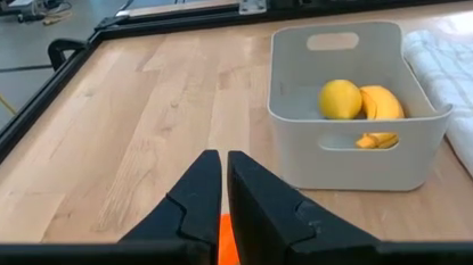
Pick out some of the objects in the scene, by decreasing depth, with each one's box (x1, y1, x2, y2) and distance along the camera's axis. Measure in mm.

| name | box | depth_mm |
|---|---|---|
| yellow lemon | [318, 80, 362, 119] | 376 |
| yellow banana | [356, 85, 405, 149] | 364 |
| gray plastic basket | [269, 22, 451, 191] | 299 |

